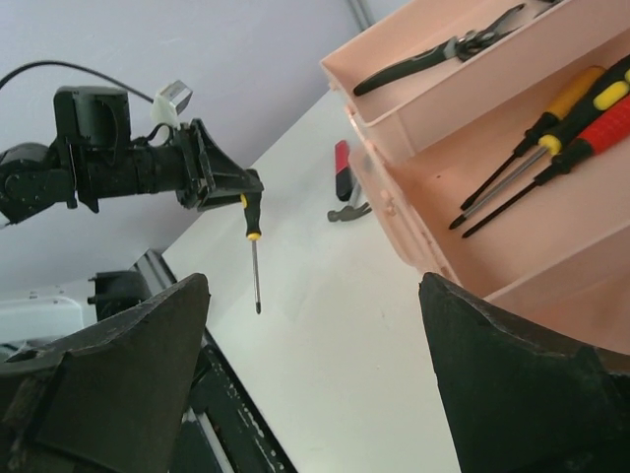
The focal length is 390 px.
Tell me which of the spot at (88,431) and the spot at (201,54) is more distant from the lens.
Answer:
the spot at (201,54)
I'd like to know which is nearer the camera: the spot at (20,191) or the spot at (581,418).
Answer:
the spot at (581,418)
Range to the spot at (317,127) in m? A rough figure will do.
Answer:
around 0.79 metres
